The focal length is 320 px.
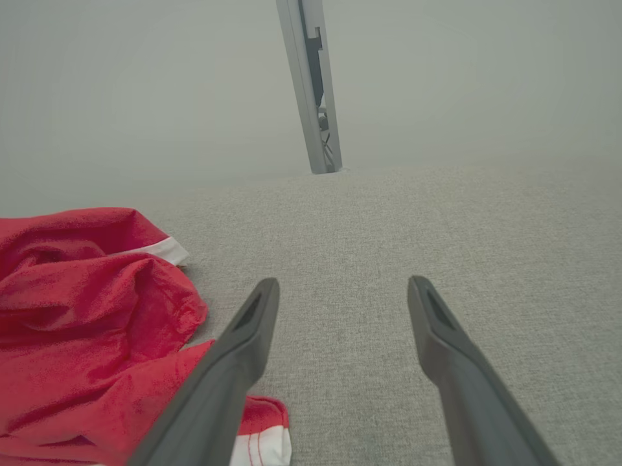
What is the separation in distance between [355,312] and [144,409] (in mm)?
125

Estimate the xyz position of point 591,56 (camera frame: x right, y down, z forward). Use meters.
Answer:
(0.504, -0.322, 0.543)

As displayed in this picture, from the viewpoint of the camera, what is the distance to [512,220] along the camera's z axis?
0.866 ft

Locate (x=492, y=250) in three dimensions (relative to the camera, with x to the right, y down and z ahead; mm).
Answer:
(140, 13, 235)

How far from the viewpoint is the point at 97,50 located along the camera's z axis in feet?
2.014

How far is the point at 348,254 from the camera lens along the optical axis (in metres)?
0.258

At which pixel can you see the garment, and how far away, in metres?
[42,310], 0.169 metres

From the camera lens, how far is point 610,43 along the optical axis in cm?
52.7

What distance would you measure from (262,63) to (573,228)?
562mm

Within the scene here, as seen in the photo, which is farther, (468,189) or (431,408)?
(468,189)

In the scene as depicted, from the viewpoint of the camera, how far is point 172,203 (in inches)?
16.13

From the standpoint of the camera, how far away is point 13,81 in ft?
2.128

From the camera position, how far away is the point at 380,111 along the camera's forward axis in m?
0.643

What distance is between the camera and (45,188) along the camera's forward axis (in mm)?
780

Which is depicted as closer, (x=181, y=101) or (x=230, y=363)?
(x=230, y=363)

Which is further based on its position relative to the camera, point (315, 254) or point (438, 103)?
point (438, 103)

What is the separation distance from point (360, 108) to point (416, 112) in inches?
4.34

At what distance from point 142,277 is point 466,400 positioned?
0.613 ft
